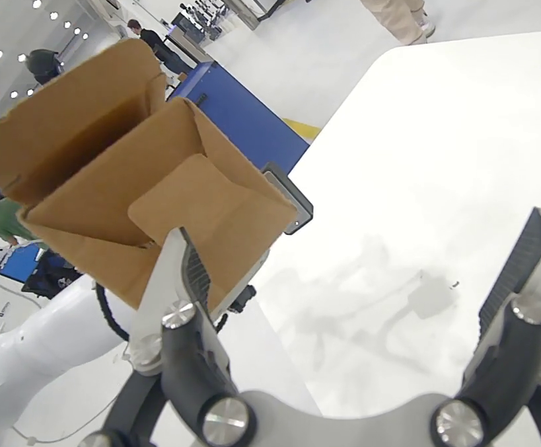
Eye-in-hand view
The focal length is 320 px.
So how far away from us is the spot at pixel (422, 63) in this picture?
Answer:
Approximately 54.6 cm.
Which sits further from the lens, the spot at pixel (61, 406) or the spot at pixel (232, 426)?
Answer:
The spot at pixel (61, 406) is further away.
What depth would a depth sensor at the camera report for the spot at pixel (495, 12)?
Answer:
The spot at pixel (495, 12) sits about 132.2 cm away.
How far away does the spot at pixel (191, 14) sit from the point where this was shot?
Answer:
Close to 549.1 cm.
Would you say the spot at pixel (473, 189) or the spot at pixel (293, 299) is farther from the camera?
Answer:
I think the spot at pixel (293, 299).
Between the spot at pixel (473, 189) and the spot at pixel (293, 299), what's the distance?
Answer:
Looks like 30.3 cm.
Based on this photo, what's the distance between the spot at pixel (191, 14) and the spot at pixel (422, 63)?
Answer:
Best guess: 616.6 cm.
